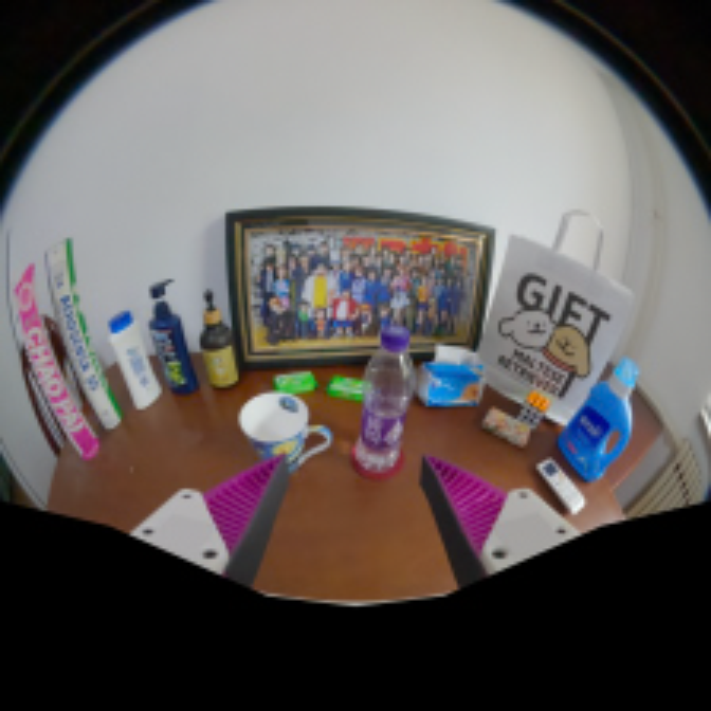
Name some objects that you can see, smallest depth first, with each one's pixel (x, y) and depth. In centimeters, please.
plastic bottle with purple cap: [388, 376]; 29.9 cm
white remote control: [560, 484]; 34.9 cm
white bottle with blue cap: [125, 341]; 37.4 cm
white blue mug: [277, 423]; 39.5 cm
dark blue pump bottle: [166, 331]; 42.0 cm
white gift bag: [553, 322]; 45.1 cm
yellow black pump bottle: [217, 344]; 47.5 cm
blue tissue pack: [445, 382]; 52.7 cm
green small packet: [350, 388]; 53.7 cm
green small packet: [299, 382]; 54.5 cm
framed group photo: [322, 284]; 56.0 cm

